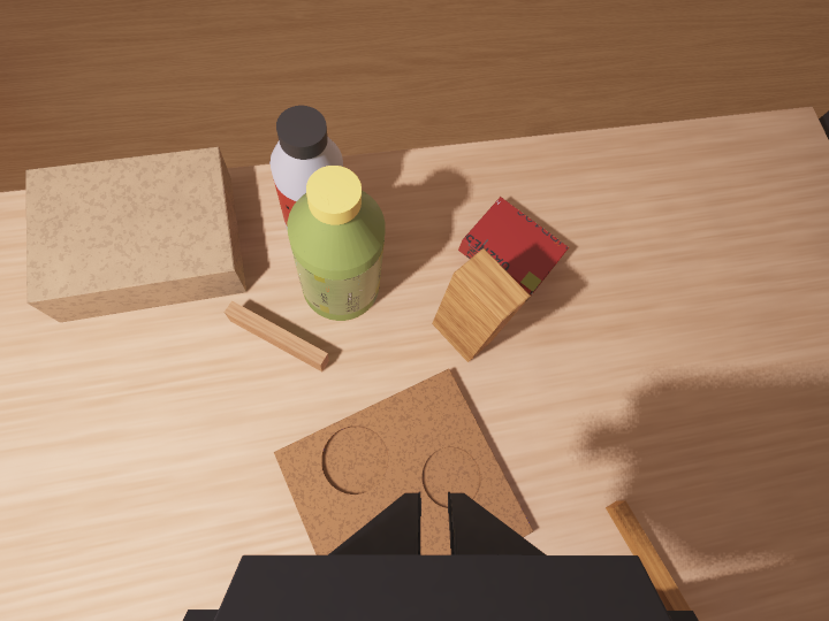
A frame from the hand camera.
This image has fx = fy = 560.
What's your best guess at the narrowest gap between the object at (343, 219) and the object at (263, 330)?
roughly 3cm
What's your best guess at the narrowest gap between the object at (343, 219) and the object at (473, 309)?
roughly 5cm
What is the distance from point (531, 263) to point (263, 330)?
roughly 21cm
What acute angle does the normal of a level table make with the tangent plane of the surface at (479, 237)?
roughly 90°
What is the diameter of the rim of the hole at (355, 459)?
roughly 5cm
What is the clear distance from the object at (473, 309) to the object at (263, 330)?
roughly 8cm
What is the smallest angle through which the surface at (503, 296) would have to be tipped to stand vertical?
roughly 90°
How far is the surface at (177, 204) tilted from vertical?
roughly 90°
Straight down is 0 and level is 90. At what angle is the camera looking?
roughly 19°
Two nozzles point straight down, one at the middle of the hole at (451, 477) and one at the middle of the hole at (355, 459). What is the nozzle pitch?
roughly 7cm
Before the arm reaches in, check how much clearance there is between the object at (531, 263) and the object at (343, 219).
roughly 7cm
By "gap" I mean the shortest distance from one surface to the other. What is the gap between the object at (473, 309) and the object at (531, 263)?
roughly 4cm
